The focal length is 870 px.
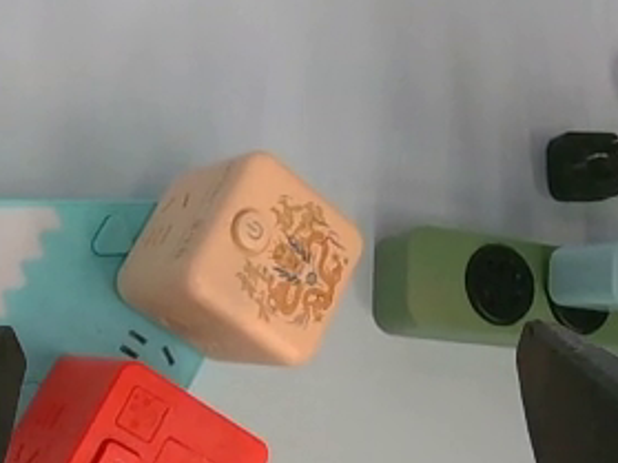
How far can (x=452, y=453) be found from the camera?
0.396m

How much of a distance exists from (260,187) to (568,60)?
0.863ft

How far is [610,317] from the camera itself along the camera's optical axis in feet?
1.359

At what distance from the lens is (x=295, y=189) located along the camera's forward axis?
0.945 ft

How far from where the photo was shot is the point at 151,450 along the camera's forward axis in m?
0.248

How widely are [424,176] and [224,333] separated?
0.565 ft

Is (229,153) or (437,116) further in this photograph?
(437,116)

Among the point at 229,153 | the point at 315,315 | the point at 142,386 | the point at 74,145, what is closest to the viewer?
the point at 142,386

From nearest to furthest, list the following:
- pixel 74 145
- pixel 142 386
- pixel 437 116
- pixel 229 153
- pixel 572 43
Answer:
pixel 142 386
pixel 74 145
pixel 229 153
pixel 437 116
pixel 572 43

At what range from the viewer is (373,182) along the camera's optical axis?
407mm

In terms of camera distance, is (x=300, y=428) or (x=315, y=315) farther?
(x=300, y=428)

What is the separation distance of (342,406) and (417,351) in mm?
47

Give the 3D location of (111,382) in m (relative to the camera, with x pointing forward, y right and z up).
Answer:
(0.246, -0.057, -0.043)

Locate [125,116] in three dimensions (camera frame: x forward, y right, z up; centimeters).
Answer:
(36.2, -7.7, 4.8)

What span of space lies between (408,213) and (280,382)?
0.104 m

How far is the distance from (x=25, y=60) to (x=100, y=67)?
0.101ft

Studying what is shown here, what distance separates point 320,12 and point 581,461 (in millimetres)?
325

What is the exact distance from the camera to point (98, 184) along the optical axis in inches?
13.81

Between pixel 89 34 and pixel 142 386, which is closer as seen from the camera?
pixel 142 386

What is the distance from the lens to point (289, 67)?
40.1cm

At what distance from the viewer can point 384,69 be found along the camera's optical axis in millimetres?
424

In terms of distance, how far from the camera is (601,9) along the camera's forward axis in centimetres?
49.6

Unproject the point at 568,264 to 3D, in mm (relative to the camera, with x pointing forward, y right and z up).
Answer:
(393, 116, -15)
